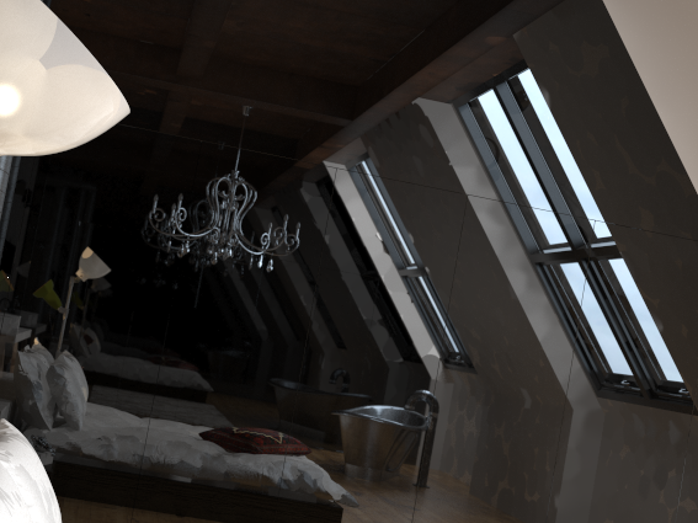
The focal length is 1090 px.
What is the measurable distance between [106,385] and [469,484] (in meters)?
1.81

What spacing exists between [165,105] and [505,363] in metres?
2.06

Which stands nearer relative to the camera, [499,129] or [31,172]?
[31,172]

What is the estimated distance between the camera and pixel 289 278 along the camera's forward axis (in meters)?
5.19

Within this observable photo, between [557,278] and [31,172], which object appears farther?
[557,278]

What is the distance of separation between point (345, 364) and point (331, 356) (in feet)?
0.25

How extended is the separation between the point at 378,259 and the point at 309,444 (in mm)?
946

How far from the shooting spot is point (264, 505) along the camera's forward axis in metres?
5.12

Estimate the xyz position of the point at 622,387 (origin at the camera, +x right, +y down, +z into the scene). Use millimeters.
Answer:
(1340, 620, 5529)

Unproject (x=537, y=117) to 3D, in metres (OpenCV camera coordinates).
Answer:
(0.92, -0.71, 5.49)

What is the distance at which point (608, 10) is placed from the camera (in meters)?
5.58

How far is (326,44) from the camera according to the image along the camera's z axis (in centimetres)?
527

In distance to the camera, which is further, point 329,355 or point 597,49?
point 597,49

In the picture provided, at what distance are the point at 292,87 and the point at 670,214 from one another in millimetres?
2000

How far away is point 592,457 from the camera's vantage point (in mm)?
5482

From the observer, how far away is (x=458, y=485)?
17.5ft

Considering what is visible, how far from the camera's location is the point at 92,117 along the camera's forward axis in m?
1.45

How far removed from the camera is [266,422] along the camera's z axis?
16.8 feet

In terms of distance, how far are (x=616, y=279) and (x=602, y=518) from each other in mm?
1174

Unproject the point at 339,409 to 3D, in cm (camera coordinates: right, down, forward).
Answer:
(-5, 70, 521)

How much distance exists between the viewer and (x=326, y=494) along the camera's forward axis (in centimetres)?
518
